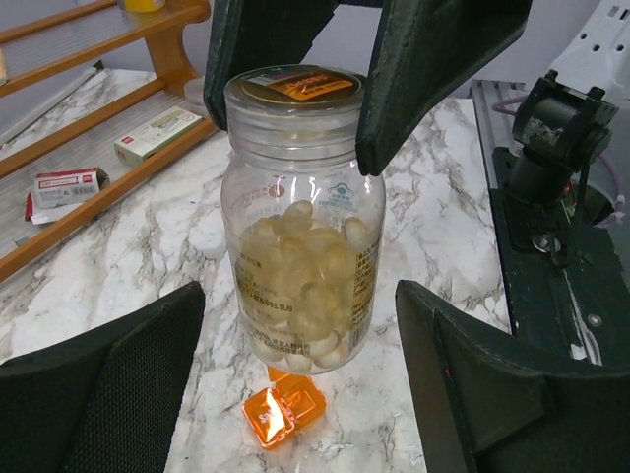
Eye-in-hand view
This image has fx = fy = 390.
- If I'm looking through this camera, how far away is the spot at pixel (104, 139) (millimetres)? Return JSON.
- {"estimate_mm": 571}
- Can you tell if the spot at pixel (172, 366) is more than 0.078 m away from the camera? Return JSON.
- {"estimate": true}
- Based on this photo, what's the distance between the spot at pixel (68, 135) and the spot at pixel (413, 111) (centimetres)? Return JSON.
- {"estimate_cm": 62.4}
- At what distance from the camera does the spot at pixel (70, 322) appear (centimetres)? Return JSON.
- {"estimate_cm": 36.9}
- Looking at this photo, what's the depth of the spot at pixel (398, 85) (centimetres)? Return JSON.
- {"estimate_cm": 8.4}
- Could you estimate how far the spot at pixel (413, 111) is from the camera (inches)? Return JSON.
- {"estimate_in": 3.8}
